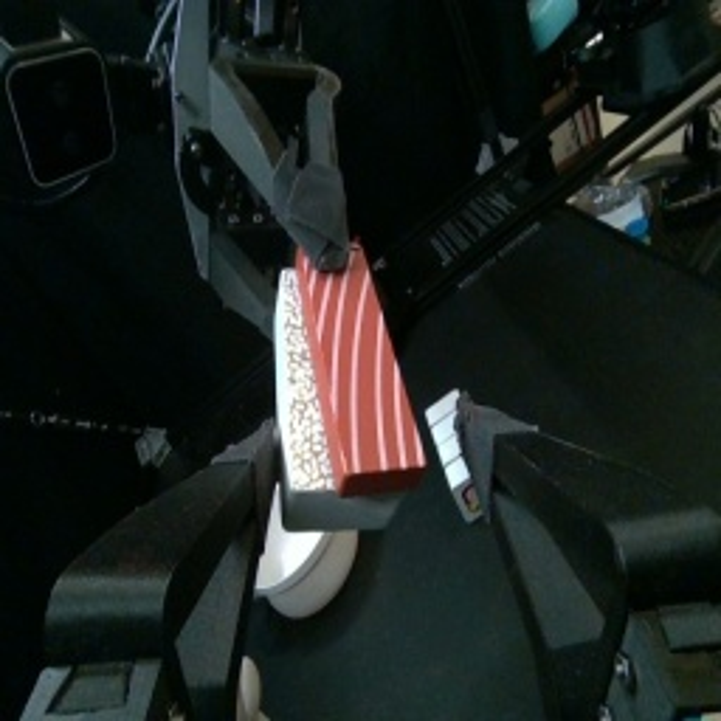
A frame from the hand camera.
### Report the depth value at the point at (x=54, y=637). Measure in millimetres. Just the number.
68

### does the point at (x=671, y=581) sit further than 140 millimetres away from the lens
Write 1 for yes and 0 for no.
0

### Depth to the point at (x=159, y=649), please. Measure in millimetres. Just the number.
69

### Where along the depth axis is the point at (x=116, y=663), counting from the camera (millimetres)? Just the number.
69

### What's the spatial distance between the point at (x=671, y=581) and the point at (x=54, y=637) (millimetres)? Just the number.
99

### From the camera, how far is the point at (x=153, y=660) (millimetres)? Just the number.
69

